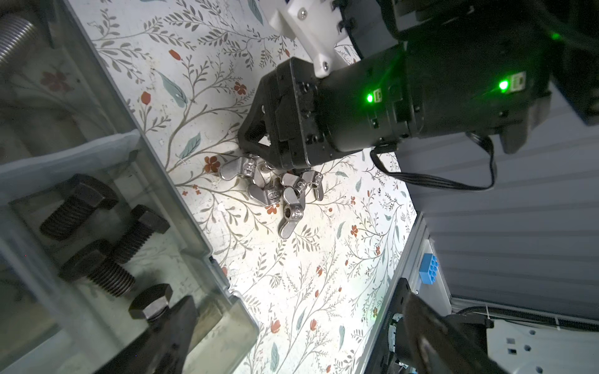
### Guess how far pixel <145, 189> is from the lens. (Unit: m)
The camera is 0.158 m from pixel <145, 189>.

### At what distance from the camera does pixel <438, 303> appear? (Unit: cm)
Roughly 54.3 cm.

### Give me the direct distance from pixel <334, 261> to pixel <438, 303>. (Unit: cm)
Approximately 43.6 cm.

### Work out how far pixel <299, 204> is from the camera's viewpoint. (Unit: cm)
The camera is 24.5 cm from pixel <299, 204>.

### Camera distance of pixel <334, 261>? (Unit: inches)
Maybe 11.6 in.

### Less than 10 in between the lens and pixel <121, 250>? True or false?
True.

